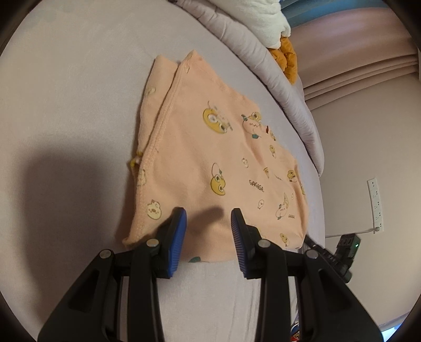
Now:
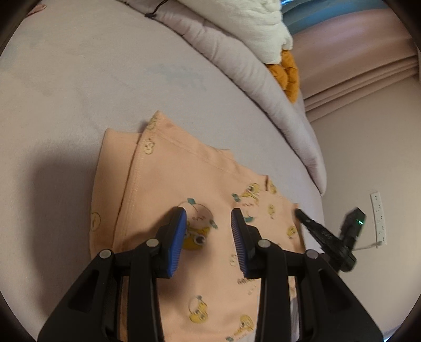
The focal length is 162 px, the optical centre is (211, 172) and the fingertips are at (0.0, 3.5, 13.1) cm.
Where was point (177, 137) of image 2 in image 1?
[204, 68]
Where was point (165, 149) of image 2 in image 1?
[196, 73]
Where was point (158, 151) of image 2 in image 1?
[192, 73]
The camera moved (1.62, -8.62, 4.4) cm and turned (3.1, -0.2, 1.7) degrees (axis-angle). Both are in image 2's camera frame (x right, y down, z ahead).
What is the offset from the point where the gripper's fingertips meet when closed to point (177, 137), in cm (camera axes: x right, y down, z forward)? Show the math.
In image 1: (204, 68)
Lens distortion: too large to triangulate
Estimated depth ≈ 14.3 cm
Right of the camera = (x − centre x) × depth ÷ focal length = (177 − 211) × 14.3 ÷ 162 = -3.0 cm
Down from the camera = (y − centre y) × depth ÷ focal length = (137 − 172) × 14.3 ÷ 162 = -3.1 cm
Offset = (right, down, depth) − fingertips = (-3.0, -3.1, 14.3) − (0.0, 3.5, 13.1) = (-3.0, -6.6, 1.2) cm
Is that point where the fingertips would close? no
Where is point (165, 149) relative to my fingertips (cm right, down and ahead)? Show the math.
In image 1: (196, 73)
Lens distortion: too large to triangulate
Estimated depth ≈ 13.1 cm
Right of the camera = (x − centre x) × depth ÷ focal length = (165 − 211) × 13.1 ÷ 162 = -3.7 cm
Down from the camera = (y − centre y) × depth ÷ focal length = (149 − 172) × 13.1 ÷ 162 = -1.9 cm
Offset = (right, down, depth) − fingertips = (-3.7, -1.9, 13.1) − (0.0, 3.5, 13.1) = (-3.7, -5.4, 0.0) cm
Is that point where the fingertips would close? no
